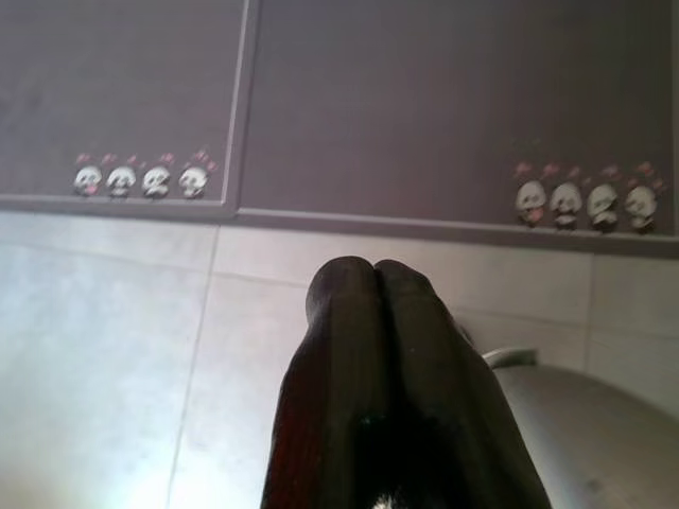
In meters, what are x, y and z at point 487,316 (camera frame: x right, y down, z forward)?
(0.203, 0.090, 0.603)

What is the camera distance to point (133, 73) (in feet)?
2.423

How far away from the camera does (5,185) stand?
758 millimetres

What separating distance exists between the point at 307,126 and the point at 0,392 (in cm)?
67.0

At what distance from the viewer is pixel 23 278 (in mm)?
732

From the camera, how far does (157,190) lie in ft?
2.305

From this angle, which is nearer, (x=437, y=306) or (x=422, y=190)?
(x=437, y=306)

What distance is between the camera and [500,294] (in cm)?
60.4

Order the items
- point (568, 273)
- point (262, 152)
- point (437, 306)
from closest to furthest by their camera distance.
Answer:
point (437, 306)
point (568, 273)
point (262, 152)

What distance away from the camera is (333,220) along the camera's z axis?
2.132ft

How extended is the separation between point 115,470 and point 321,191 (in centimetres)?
53.7

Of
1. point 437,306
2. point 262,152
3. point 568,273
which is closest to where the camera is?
point 437,306

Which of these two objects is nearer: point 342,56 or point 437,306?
point 437,306

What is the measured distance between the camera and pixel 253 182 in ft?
2.220

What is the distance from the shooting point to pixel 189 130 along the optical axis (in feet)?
2.312

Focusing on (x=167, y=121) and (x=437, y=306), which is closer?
(x=437, y=306)

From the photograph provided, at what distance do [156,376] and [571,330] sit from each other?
2.023 ft

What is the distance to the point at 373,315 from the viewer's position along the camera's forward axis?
7.1 cm

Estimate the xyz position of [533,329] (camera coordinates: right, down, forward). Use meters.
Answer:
(0.264, 0.106, 0.594)

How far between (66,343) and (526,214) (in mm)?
749

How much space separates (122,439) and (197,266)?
0.294 m

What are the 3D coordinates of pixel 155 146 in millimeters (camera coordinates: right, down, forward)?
(-309, -175, 712)

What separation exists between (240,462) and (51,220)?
515mm
